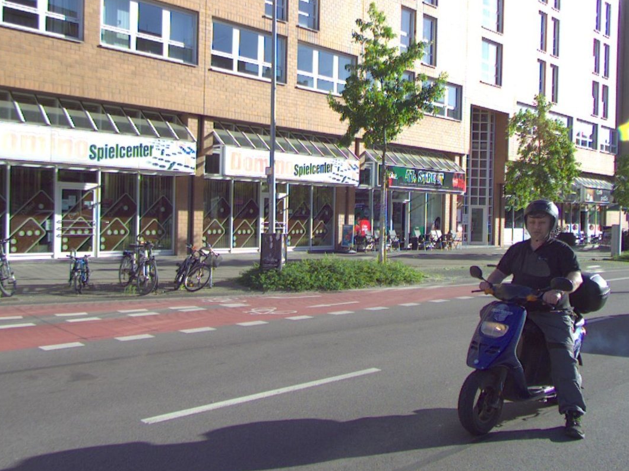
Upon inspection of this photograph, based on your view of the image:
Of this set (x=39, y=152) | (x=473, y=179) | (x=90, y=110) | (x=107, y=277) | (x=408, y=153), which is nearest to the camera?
(x=107, y=277)

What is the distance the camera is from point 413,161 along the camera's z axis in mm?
26652

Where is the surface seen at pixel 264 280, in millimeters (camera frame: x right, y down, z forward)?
(-1180, 1004, 13732)

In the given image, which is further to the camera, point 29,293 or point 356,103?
point 356,103

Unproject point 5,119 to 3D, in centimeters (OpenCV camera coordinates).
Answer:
(-802, -290, 1482)

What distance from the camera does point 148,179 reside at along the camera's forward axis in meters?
19.3

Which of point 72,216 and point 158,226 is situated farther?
point 158,226

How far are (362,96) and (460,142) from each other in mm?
14294

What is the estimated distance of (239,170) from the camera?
65.4 ft

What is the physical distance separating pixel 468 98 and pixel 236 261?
17028mm

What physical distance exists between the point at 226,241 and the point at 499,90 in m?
18.4

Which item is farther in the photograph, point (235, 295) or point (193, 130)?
point (193, 130)

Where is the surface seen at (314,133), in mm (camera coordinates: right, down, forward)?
(-24, -4027, 24006)

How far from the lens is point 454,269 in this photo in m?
20.2

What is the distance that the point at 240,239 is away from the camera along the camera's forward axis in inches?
857

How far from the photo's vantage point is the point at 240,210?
71.5 ft

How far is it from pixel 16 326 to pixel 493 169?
29.7m

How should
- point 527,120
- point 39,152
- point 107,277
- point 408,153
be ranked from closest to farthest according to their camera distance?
point 107,277, point 39,152, point 527,120, point 408,153

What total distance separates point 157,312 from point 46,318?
1.72 m

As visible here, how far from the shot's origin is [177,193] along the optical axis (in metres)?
19.7

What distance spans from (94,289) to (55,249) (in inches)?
227

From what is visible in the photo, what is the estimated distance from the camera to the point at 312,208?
79.3 ft

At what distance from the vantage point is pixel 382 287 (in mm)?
14470
